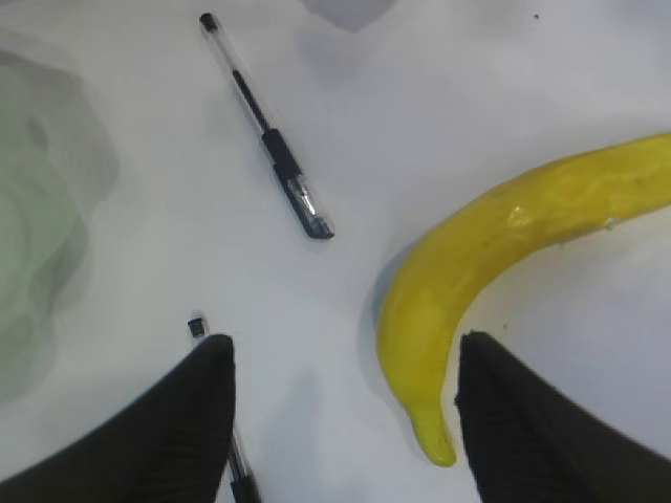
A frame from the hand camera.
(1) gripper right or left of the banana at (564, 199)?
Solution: left
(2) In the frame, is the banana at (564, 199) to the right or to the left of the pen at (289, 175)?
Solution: right
